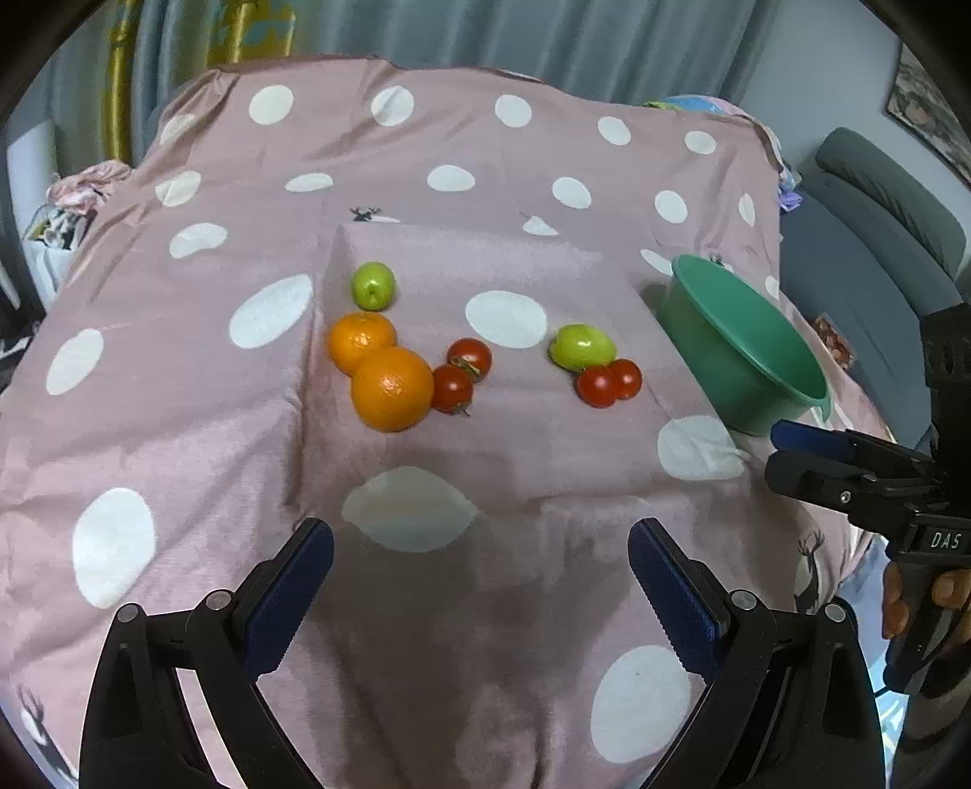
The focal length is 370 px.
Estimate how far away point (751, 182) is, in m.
0.50
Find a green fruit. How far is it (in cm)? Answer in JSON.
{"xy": [578, 346], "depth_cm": 25.7}
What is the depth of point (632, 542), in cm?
10.6
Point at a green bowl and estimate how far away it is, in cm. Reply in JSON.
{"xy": [753, 365], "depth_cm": 22.2}
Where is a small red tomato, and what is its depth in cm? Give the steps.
Position in the image: (595, 385)
Endpoints: (596, 365), (596, 407)
Apparent span = 407 - 365 = 42 px
True span ≈ 2.9 cm
Distance from the camera = focal length × true span / apparent span = 370 × 2.9 / 42 = 25.5 cm
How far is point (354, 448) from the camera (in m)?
0.20
